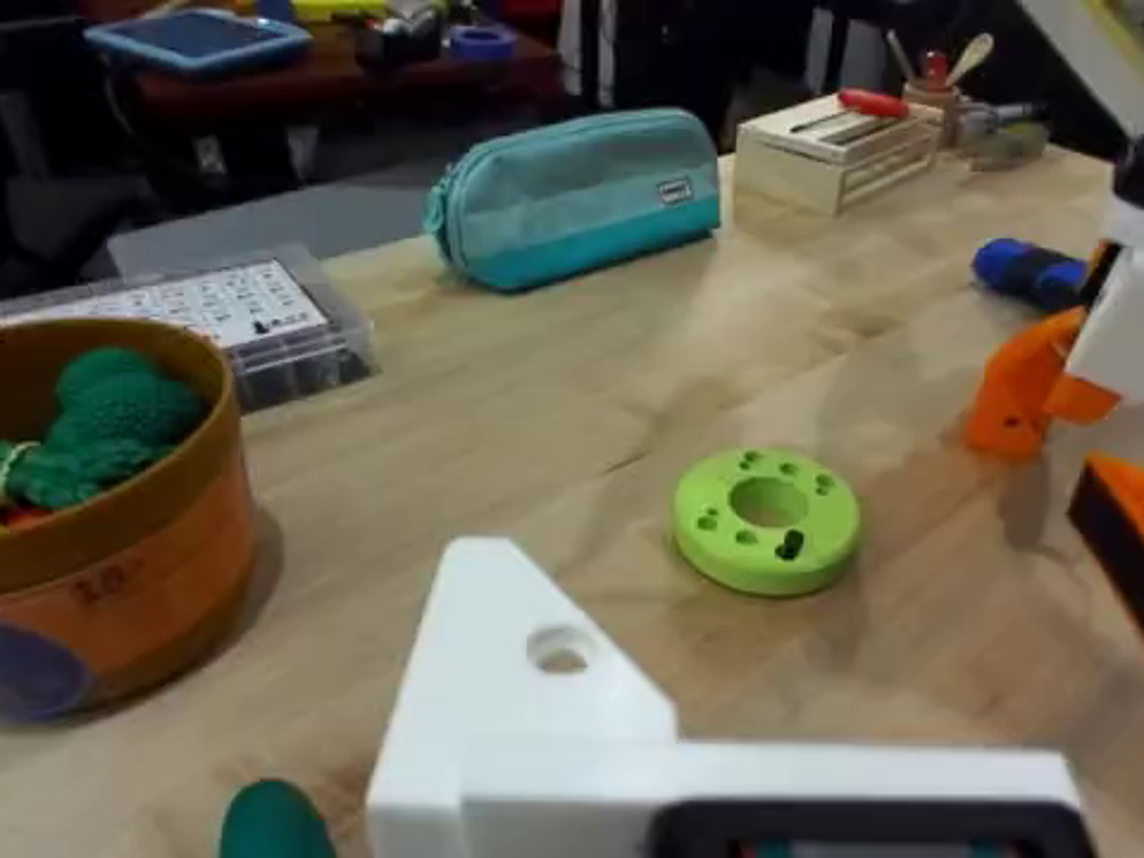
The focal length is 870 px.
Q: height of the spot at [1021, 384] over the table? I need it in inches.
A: about 2 inches
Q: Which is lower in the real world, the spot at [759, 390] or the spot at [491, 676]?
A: the spot at [759, 390]
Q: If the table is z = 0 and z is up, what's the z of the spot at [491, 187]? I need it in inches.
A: about 3 inches
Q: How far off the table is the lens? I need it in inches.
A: about 11 inches
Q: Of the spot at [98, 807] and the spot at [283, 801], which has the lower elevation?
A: the spot at [98, 807]
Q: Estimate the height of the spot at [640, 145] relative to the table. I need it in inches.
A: about 3 inches
